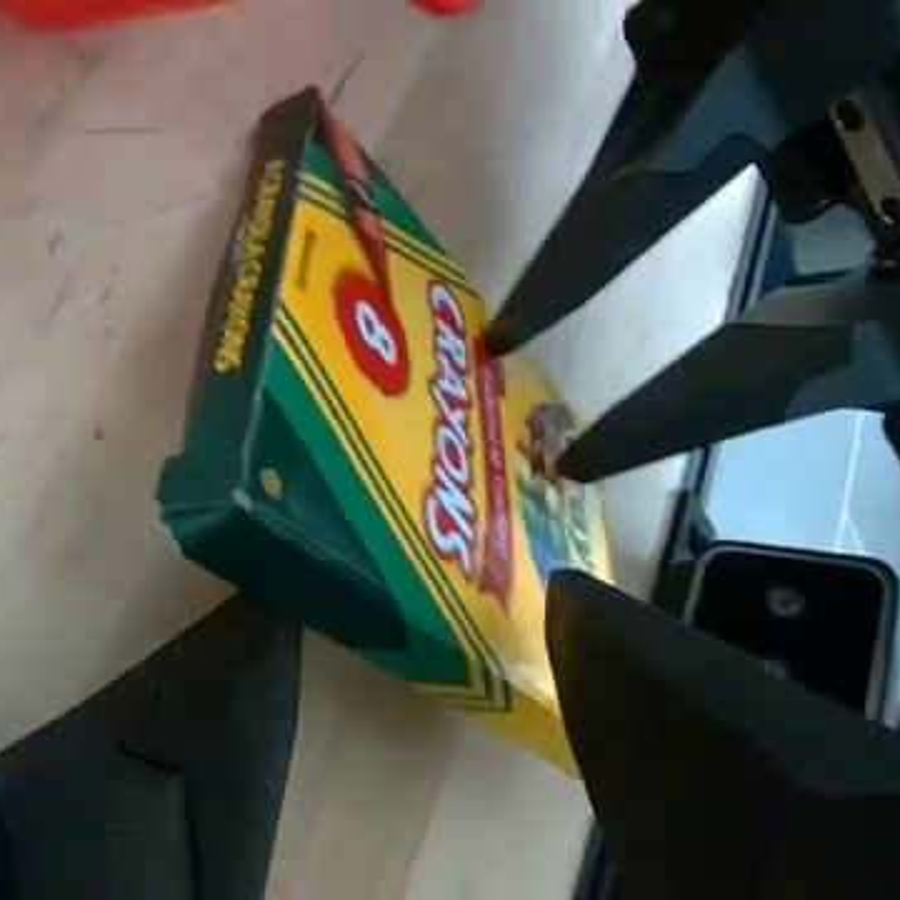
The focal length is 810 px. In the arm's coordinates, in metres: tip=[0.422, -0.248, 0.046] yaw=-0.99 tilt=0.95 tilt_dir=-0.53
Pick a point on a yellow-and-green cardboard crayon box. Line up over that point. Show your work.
Yellow-and-green cardboard crayon box: at (396, 426)
Where the gripper would land: (426, 596)
Gap right in the picture: about -0.004 m
Gap up in the picture: about 0.023 m
Picture right, in the arm's axes = (cos(yaw), sin(yaw)) = (cos(-0.99), sin(-0.99)) = (0.549, -0.836)
Picture up, in the arm's axes = (-sin(yaw), cos(yaw)) = (0.836, 0.549)
Move = gap right * picture right + gap up * picture up = -0.004 * (0.549, -0.836) + 0.023 * (0.836, 0.549) = (0.017, 0.016) m
New position = tip + move = (0.422, -0.248) + (0.017, 0.016) = (0.439, -0.232) m
Distance to move = sqrt(0.017^2 + 0.016^2) = 0.023 m
Lined up before moving (within 0.02 m)? 0.023 >= 0.02, so no
